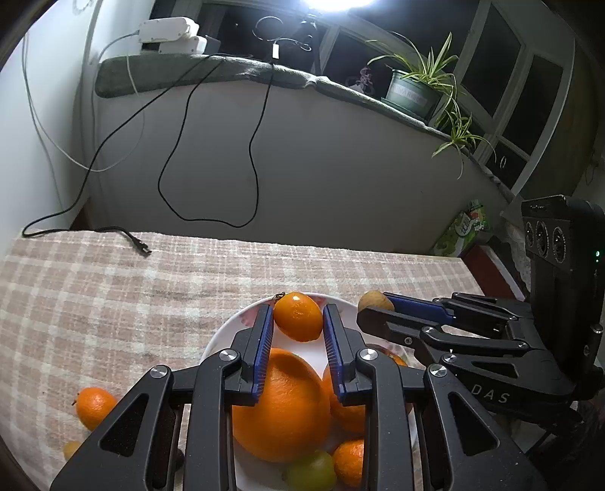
**Measure the straight-line distance from the surface at column 369, row 276 to the surface at column 255, row 158.
A: 152 millimeters
B: 332 millimeters
C: 32 millimeters
D: 70 millimeters**
B

**Along the viewing direction, how far away is the white floral plate at column 227, row 332?
A: 1514 millimeters
B: 708 millimeters
C: 331 millimeters
D: 155 millimeters**
D

**How far is the brown fruit at column 373, row 300 located from the checked tablecloth at column 114, row 295?
A: 1180 millimeters
B: 678 millimeters
C: 223 millimeters
D: 389 millimeters**
C

**distance camera the surface at column 401, row 349
A: 349 millimeters
B: 673 millimeters
C: 181 millimeters**
C

**Estimate depth: the brown fruit at column 373, row 300.
A: 150 millimeters
B: 85 millimeters**
A

**how far is it the potted plant at column 414, row 93 to the white floral plate at column 227, row 332
A: 1042 millimeters
B: 404 millimeters
C: 649 millimeters
D: 1674 millimeters**
C

